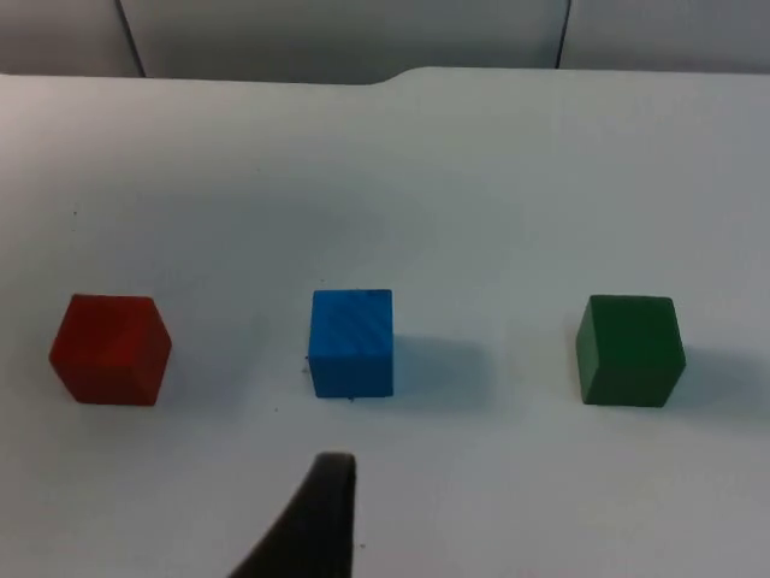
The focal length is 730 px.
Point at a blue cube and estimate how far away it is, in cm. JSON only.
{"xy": [351, 343], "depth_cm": 42.8}
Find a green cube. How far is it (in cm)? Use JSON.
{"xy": [628, 349], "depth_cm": 42.3}
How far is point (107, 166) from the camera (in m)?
0.604
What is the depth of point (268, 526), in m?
0.416
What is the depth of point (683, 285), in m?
0.511
